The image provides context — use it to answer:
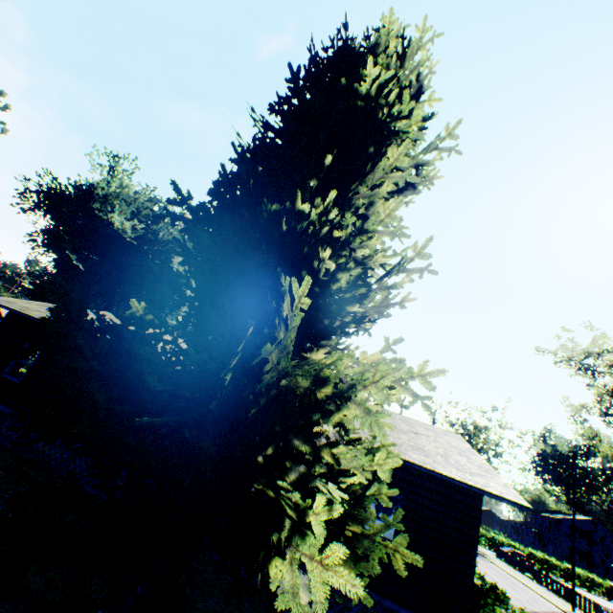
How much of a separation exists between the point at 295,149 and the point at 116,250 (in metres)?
25.2

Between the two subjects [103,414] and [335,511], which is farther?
[103,414]

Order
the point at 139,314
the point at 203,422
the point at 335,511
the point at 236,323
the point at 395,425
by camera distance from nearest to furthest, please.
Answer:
1. the point at 335,511
2. the point at 203,422
3. the point at 236,323
4. the point at 139,314
5. the point at 395,425

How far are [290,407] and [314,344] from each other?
2744mm

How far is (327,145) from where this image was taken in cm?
845

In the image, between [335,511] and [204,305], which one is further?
[204,305]

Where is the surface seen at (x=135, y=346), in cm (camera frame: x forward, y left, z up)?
(512, 285, -66)

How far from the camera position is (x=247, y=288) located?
7.00 metres

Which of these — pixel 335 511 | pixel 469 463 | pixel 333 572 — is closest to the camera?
pixel 333 572

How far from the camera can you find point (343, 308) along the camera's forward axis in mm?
7238

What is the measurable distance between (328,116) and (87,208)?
87.6 ft

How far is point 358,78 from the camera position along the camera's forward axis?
30.4 ft

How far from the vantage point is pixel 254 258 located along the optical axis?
22.5 feet

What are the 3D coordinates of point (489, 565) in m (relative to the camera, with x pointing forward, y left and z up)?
(31.02, -18.56, -26.22)

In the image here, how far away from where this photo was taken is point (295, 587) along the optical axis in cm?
391

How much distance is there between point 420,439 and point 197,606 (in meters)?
8.17

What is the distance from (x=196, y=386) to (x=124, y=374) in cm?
229

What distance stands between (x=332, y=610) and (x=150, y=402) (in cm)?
792

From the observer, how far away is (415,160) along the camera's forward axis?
1042cm

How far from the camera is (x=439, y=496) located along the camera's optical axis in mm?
9094

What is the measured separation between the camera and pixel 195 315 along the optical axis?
7766 mm

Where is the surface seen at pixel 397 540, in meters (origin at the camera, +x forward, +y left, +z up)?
(5.19, -1.55, -3.97)

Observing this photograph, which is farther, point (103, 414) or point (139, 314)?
point (139, 314)
